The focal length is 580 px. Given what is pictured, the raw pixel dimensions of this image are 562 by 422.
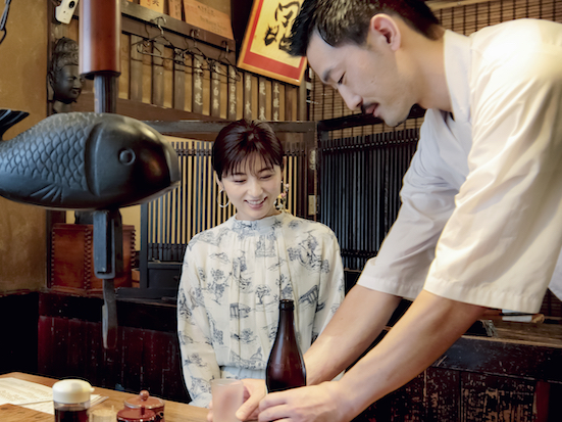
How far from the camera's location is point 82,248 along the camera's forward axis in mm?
3422

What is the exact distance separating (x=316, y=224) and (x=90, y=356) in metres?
1.81

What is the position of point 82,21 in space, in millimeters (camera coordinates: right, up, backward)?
(-214, 203, -607)

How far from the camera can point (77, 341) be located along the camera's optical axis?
11.5ft

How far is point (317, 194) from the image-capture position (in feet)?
11.1

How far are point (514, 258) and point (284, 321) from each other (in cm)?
55

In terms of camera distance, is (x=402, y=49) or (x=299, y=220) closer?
(x=402, y=49)

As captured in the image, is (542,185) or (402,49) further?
(402,49)

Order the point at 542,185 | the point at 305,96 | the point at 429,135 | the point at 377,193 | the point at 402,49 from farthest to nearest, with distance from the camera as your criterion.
the point at 305,96 → the point at 377,193 → the point at 429,135 → the point at 402,49 → the point at 542,185

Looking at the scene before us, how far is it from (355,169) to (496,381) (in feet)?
4.35

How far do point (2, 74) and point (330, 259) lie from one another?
7.39ft

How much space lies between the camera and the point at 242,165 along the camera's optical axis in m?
2.38

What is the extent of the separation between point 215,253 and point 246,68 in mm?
2873

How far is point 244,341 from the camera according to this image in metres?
2.37

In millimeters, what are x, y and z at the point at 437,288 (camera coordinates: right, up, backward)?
(278, -138, -1049)

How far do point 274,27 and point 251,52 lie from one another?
32cm

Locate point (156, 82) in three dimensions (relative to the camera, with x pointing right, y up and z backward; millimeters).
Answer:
(-938, 968, -4285)

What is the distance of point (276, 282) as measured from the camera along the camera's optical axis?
2.43m

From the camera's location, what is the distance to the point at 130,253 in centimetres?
337

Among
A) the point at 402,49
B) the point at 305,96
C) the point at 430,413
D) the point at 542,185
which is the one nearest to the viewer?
the point at 542,185

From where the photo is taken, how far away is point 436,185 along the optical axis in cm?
157

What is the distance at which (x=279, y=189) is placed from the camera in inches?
101

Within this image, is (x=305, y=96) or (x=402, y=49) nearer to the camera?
(x=402, y=49)
